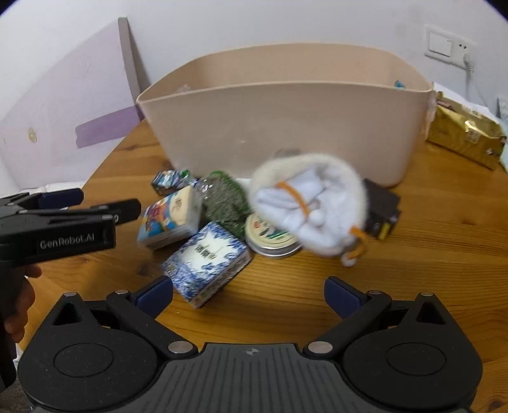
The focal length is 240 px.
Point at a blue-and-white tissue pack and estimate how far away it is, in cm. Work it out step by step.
Location: (214, 255)
Edges: (177, 289), (234, 236)
Span in pixels = sqrt((234 - 177)^2 + (289 - 236)^2) = 78 px
Physical span ≈ 6.4 cm
Distance = focal length * physical span / span in pixels = 240 * 6.4 / 78 = 19.7 cm
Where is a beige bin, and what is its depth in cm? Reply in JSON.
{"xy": [228, 109], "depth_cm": 17.9}
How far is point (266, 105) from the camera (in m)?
0.169
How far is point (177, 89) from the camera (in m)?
0.280
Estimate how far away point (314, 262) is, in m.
0.191
